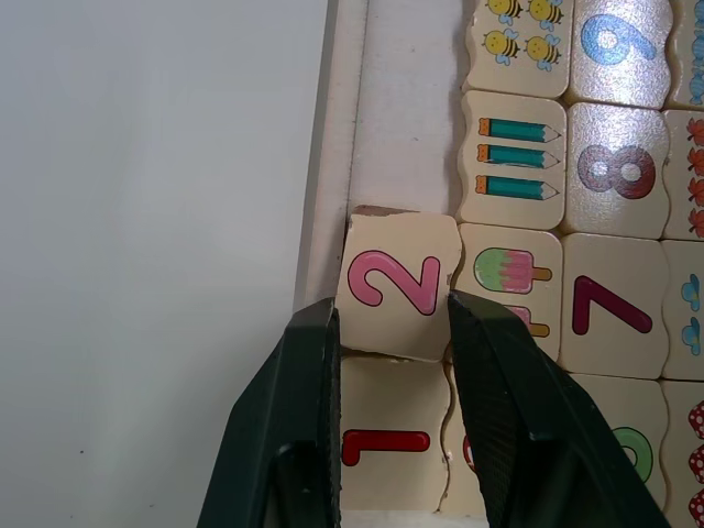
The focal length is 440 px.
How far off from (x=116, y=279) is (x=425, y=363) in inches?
3.18

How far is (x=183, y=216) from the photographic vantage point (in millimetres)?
112

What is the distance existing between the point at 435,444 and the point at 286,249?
6.1 cm

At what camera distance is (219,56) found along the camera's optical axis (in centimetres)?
11.7

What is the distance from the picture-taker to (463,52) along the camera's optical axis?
0.386ft

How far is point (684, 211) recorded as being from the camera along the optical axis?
0.372 feet

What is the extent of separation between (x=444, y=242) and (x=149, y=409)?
0.084 meters

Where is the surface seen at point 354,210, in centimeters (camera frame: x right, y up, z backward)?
(0.1, 1.3, -11.1)

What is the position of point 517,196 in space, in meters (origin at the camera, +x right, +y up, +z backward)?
(0.043, 0.017, -0.112)

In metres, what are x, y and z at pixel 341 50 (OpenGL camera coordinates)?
(-0.003, 0.058, -0.117)

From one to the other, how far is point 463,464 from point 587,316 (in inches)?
1.91

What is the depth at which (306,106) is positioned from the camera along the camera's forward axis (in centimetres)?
11.6

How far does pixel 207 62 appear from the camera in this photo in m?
0.116

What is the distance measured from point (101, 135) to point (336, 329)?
3.21 inches

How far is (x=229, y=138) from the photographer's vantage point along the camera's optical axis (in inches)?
4.52

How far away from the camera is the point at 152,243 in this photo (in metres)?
0.111

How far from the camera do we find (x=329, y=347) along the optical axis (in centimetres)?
7.8

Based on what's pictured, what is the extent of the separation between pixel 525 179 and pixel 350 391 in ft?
0.229
